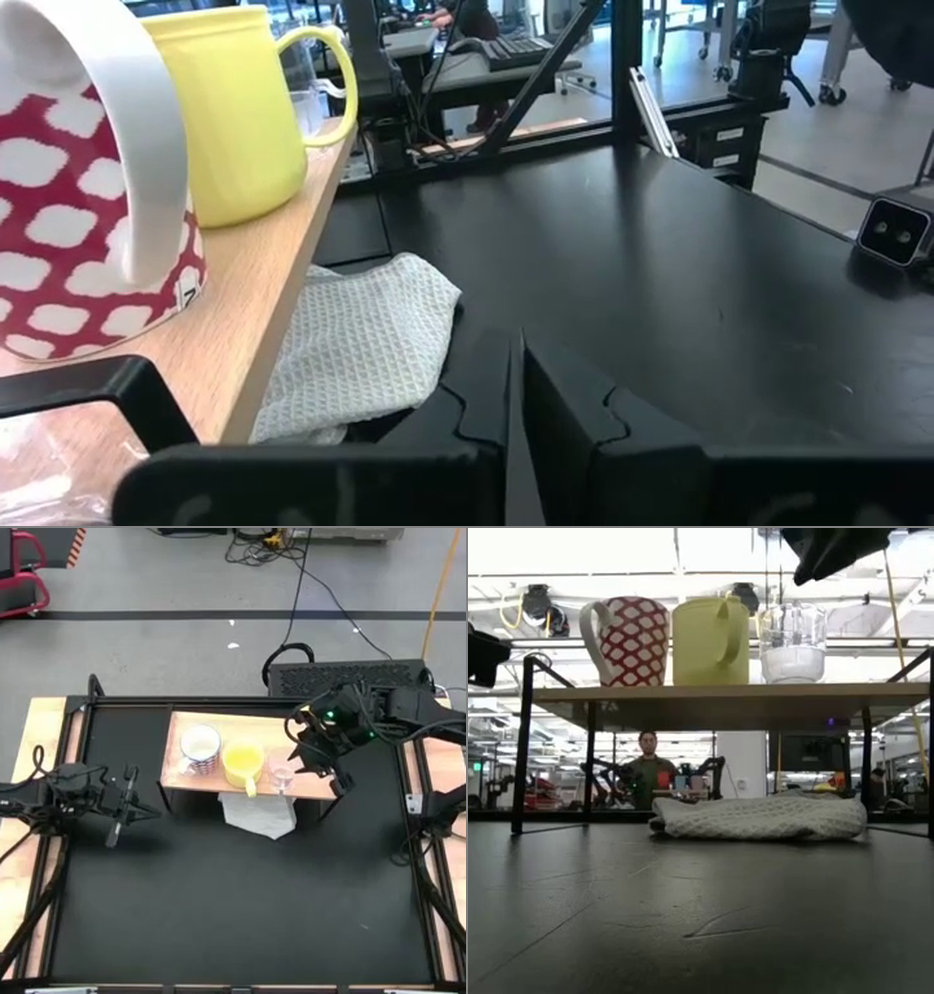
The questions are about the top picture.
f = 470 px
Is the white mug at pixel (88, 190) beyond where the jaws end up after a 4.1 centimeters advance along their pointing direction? nope
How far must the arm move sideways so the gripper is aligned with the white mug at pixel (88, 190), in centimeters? The lateral move that lines the hand up with the white mug at pixel (88, 190) is 11.3 centimeters left.
